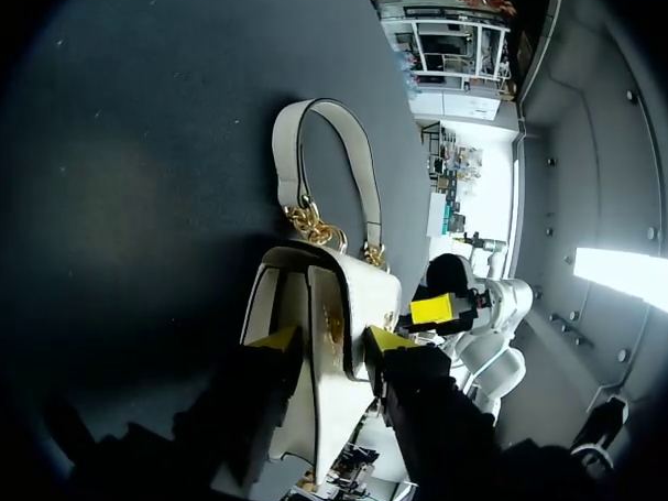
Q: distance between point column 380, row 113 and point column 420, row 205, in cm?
63.5 centimetres.
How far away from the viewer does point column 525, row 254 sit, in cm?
390.7 centimetres.
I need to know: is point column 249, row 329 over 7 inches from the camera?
Nope.
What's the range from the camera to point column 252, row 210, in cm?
10.5 centimetres.
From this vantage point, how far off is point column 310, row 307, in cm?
9.7 centimetres.
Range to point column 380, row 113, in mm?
258 millimetres.
